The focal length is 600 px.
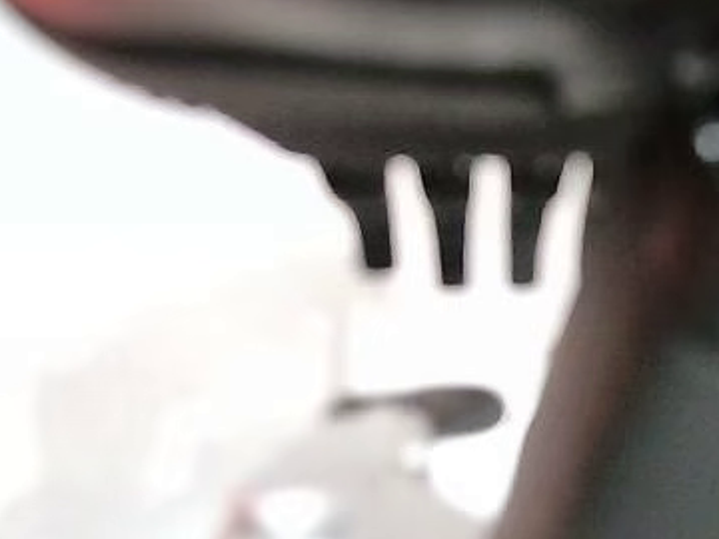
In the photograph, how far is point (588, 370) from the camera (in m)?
0.069

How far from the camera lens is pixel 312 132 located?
71mm

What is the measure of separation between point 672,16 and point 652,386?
34 mm

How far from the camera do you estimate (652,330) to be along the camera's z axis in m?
0.057

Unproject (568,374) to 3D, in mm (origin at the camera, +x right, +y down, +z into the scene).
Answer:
(26, 13, 73)

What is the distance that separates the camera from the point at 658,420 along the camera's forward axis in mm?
59

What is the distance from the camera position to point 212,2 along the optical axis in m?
0.054

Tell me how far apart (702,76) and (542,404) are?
2.44 inches

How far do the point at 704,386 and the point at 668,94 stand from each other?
0.088ft

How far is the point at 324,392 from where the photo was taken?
0.581 meters

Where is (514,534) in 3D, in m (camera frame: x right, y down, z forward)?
(0.028, 0.050, 0.107)

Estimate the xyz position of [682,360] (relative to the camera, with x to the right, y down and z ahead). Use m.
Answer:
(0.031, 0.008, 0.053)

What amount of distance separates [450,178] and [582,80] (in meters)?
0.079

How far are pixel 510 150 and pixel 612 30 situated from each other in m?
0.017

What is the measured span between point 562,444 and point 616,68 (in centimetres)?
6.0

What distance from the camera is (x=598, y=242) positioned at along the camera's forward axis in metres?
0.067

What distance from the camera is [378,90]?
0.059m

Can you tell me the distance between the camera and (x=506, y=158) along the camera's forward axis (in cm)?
6.8
